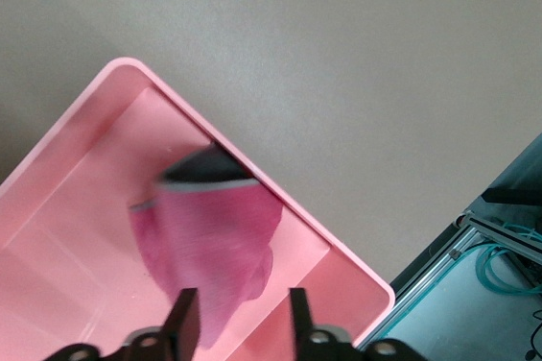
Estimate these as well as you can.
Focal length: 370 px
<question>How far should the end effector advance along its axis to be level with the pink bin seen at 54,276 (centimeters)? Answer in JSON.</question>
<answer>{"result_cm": 14.6}</answer>
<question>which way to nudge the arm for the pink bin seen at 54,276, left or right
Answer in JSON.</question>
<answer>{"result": "left"}</answer>
